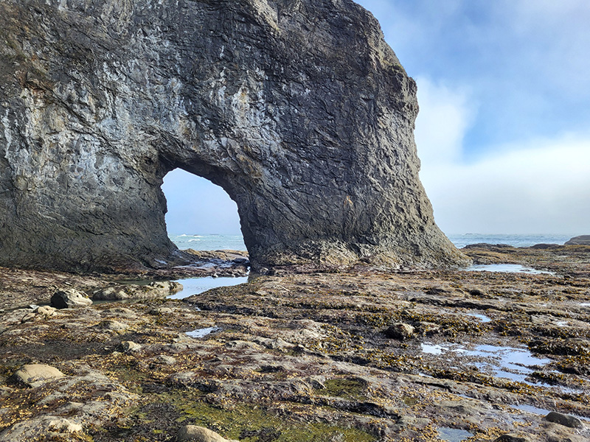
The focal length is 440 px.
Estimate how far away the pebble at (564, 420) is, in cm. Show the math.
Edge pixels: (546, 414), (584, 425)
Physical span ≈ 33.0 cm
Apparent span = √((584 - 546)² + (425 - 414)²) = 40 px
Depth = focal length · physical span / apparent span = 440 · 33.0 / 40 = 363.0 cm
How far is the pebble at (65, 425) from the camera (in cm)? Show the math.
Edge pixels: (48, 423), (82, 429)
Physical span ≈ 27.4 cm
Apparent span = √((82 - 48)² + (429 - 423)²) = 35 px
Depth = focal length · physical span / apparent span = 440 · 27.4 / 35 = 344.5 cm
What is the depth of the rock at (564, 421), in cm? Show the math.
Edge pixels: (546, 414), (584, 425)
Physical span ≈ 33.2 cm
Apparent span = √((584 - 546)² + (425 - 414)²) = 40 px
Depth = focal length · physical span / apparent span = 440 · 33.2 / 40 = 365.2 cm
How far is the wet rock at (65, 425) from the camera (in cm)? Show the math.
Edge pixels: (48, 423), (82, 428)
Physical span ≈ 27.3 cm
Apparent span = √((82 - 48)² + (428 - 423)²) = 34 px
Depth = focal length · physical span / apparent span = 440 · 27.3 / 34 = 353.3 cm
